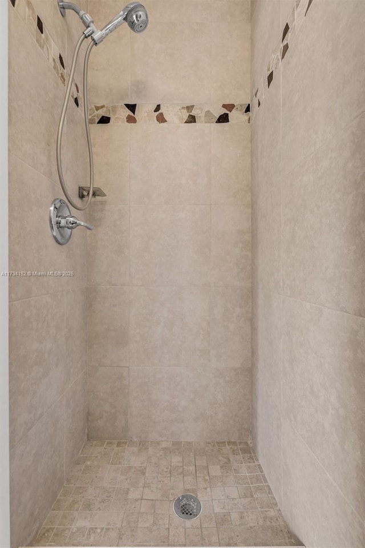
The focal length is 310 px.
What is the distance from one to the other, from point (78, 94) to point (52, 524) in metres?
1.68

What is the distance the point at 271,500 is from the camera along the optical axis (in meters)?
1.13

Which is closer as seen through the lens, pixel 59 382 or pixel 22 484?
pixel 22 484

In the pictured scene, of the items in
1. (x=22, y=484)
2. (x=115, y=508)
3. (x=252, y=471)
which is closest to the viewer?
(x=22, y=484)

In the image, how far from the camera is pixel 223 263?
60.7 inches

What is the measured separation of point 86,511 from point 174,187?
134cm

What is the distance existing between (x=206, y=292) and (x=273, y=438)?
0.68 metres

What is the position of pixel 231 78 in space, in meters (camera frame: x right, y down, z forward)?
(0.24, -0.95, 1.53)

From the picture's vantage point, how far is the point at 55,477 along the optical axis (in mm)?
1125

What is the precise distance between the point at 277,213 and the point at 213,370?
2.71 feet

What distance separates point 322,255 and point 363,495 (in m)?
0.50

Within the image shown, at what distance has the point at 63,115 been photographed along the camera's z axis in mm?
1087

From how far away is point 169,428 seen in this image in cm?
154

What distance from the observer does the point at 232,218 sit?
5.05 feet

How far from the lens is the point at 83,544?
0.94 m

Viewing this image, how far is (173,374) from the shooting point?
154 cm

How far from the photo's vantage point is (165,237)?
1536 millimetres

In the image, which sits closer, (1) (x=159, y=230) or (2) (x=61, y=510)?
(2) (x=61, y=510)

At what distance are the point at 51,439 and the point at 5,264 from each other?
663 millimetres

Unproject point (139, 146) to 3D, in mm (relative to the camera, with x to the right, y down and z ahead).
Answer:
(-209, -620, 1527)

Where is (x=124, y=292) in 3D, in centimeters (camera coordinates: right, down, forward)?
(-28, 9, 154)

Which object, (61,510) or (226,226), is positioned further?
(226,226)

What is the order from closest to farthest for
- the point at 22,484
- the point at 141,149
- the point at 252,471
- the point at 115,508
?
the point at 22,484 < the point at 115,508 < the point at 252,471 < the point at 141,149
